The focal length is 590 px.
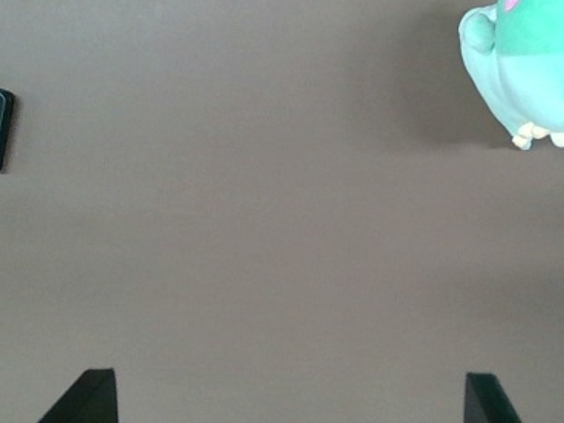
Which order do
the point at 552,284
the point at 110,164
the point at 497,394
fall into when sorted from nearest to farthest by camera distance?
the point at 497,394 < the point at 552,284 < the point at 110,164

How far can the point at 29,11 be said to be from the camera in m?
0.586

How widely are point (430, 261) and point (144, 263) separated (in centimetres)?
29.2

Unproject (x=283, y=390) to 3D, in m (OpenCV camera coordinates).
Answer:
(0.003, 0.188, 0.639)

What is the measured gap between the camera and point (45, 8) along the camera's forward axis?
58.3 cm

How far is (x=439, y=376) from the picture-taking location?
1.991 feet

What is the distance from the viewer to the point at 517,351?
58.7 centimetres

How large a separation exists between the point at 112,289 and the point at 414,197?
0.329m

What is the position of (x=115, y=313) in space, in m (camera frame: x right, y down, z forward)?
(-0.174, 0.107, 0.650)

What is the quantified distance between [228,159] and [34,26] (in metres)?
0.230

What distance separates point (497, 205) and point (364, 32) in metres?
0.209

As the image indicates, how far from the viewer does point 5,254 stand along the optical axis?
653 mm

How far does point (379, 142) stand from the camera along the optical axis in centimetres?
56.1

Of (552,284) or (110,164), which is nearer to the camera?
(552,284)

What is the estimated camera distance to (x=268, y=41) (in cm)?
55.5

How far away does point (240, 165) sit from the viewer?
0.588m

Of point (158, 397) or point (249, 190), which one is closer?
point (249, 190)

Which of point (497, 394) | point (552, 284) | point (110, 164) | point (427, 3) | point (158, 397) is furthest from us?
point (158, 397)

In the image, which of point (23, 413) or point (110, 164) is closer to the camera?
point (110, 164)

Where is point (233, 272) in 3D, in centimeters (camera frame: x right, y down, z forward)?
(-4.8, 6.2, 61.7)

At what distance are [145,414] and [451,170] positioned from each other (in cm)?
42.1

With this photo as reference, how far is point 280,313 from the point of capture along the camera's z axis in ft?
2.031

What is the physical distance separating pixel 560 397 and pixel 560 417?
0.022 metres
